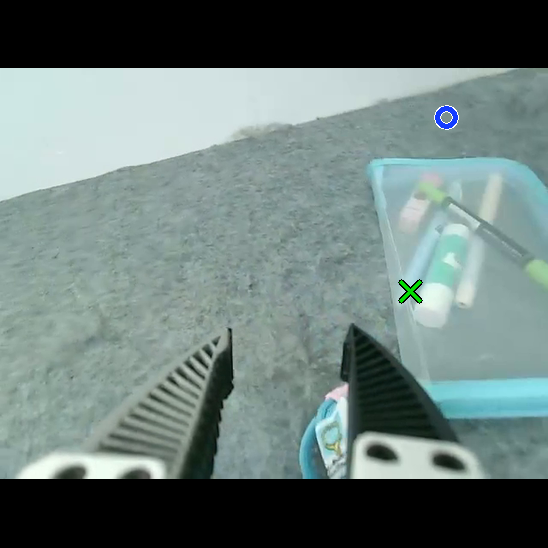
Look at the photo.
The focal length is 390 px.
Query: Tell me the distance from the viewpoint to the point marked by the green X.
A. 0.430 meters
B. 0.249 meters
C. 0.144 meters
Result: B. 0.249 meters
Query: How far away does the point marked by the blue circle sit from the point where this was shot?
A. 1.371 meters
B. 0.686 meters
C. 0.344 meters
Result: C. 0.344 meters
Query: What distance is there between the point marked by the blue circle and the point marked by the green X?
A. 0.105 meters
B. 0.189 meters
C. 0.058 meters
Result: B. 0.189 meters
